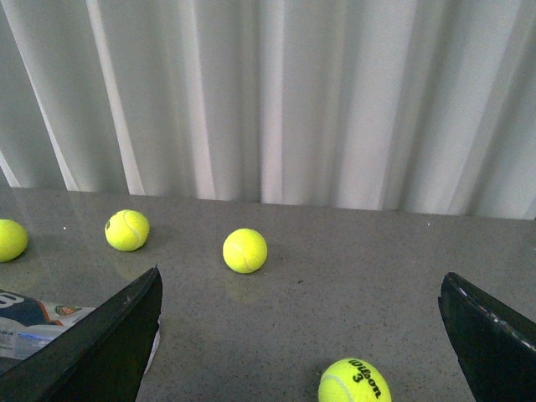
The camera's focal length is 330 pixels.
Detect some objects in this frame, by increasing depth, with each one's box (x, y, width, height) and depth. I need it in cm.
1. yellow tennis ball: [318, 358, 74, 44], 31.2 cm
2. yellow tennis ball: [223, 229, 44, 44], 49.7 cm
3. yellow tennis ball: [105, 209, 45, 42], 53.8 cm
4. yellow tennis ball: [0, 219, 28, 43], 53.9 cm

